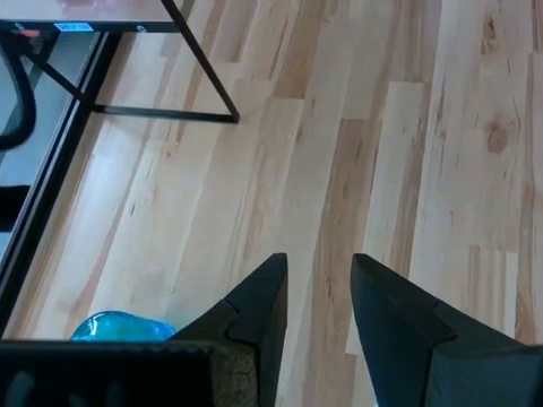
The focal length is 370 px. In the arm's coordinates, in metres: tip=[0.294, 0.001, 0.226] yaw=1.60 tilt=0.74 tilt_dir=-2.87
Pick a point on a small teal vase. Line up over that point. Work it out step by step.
Small teal vase: pixel (111, 326)
Going straight down, the gripper lands at: (361, 321)
Gap right in the image ≈ -0.187 m
Gap up in the image ≈ -0.007 m
Image right, in the arm's axes = (cos(yaw), sin(yaw)) = (cos(1.60), sin(1.60)) = (-0.029, 1.000)
Image up, in the arm's axes = (-sin(yaw), cos(yaw)) = (-1.000, -0.029)
Move = gap right * image right + gap up * image up = -0.187 * (-0.029, 1.000) + (-0.007) * (-1.000, -0.029) = (0.012, -0.187) m
Target = tip + move = (0.294, 0.001) + (0.012, -0.187) = (0.306, -0.186) m
Length of the move = sqrt(0.012^2 + (-0.187)^2) = 0.187 m
Already lined up (within 0.02 m)? 0.187 >= 0.02, so no
